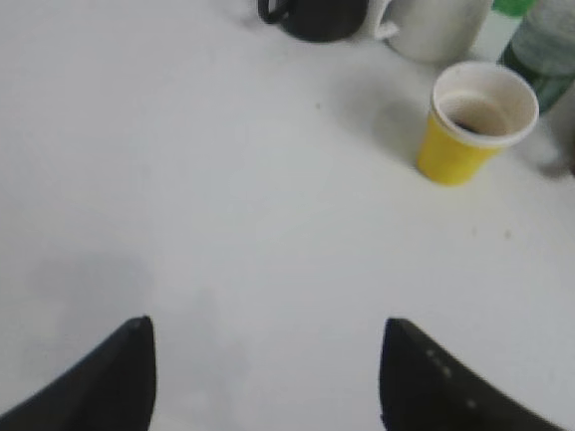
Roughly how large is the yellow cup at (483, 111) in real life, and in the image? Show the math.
Actual size ~ 8.6 cm
Opposite edges: (469, 178), (493, 64)
Size in the image = sqrt((493 - 469)**2 + (178 - 64)**2) = 116 px
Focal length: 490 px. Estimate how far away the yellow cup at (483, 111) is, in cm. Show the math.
Distance from the camera = focal length * actual size / size in the image = 490 * 8.6 / 116 = 36.3 cm
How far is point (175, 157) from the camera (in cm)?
42.5
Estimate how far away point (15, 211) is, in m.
0.403
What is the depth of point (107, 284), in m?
0.375
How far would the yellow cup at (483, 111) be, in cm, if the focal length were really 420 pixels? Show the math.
Distance from the camera = focal length * actual size / size in the image = 420 * 8.6 / 116 = 31.1 cm
